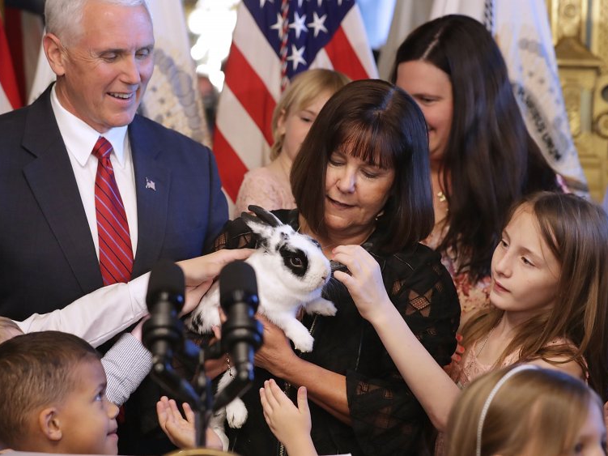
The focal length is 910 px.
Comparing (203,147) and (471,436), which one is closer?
(471,436)

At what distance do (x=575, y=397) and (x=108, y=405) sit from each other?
0.97m

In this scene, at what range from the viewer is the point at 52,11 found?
8.40 feet

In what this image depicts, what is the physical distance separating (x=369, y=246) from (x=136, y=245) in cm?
66

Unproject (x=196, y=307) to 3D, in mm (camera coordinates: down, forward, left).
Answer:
(202, 2304, 275)

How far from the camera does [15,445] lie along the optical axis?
1889 millimetres

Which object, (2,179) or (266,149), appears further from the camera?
(266,149)

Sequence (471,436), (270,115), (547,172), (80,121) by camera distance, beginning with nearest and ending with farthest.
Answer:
(471,436) < (80,121) < (547,172) < (270,115)

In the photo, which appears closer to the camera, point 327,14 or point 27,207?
point 27,207

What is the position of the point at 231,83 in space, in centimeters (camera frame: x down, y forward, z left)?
(-61, 381, 30)

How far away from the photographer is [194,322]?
2.28 m

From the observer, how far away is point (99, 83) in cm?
247

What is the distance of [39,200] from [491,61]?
160 cm

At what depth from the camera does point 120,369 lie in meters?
2.29

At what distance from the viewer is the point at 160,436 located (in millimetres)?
2391

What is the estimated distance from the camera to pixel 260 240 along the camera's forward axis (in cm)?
225

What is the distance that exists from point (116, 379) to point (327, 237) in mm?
662

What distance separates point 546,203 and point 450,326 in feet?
1.54

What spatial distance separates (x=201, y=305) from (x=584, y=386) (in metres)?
0.96

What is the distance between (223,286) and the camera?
1.40 m

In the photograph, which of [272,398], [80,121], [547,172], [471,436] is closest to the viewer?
[471,436]

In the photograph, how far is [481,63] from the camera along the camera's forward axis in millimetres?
3093

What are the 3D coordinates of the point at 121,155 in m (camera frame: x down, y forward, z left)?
(-0.21, 2.62, 0.53)
